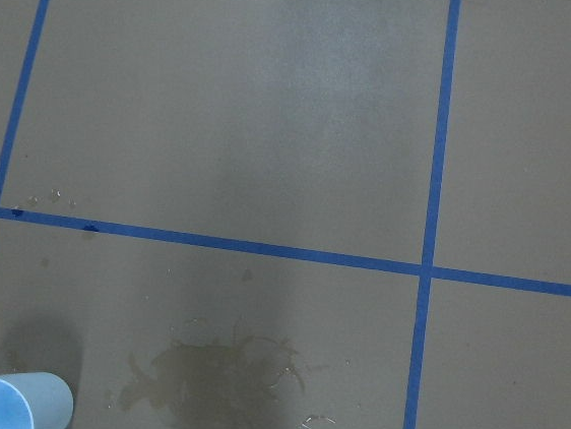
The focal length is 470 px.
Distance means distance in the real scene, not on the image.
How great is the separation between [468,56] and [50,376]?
0.460 meters

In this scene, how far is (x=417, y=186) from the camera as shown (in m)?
0.415

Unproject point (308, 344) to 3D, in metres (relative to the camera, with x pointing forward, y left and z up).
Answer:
(0.401, -0.020, -0.111)

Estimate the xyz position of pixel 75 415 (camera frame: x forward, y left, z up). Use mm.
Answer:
(398, 180, -173)

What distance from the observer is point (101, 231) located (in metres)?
0.417

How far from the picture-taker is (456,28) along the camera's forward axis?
0.432 metres

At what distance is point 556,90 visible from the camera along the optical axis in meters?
0.422

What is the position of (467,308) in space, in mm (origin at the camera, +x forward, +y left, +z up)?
(402, -156, -80)

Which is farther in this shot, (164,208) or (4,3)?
(4,3)

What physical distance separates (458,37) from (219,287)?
0.312 metres

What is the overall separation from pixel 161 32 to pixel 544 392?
464mm

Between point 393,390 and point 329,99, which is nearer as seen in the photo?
point 393,390

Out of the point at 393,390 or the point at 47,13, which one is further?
the point at 47,13

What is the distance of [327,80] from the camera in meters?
0.429

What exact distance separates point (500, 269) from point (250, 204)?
224mm

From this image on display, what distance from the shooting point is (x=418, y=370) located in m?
0.397

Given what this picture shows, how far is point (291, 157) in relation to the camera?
0.421 m

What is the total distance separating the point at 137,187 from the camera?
42.1 centimetres

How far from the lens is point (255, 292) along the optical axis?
0.407 meters

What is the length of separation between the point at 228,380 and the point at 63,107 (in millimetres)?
290

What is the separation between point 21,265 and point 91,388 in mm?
126
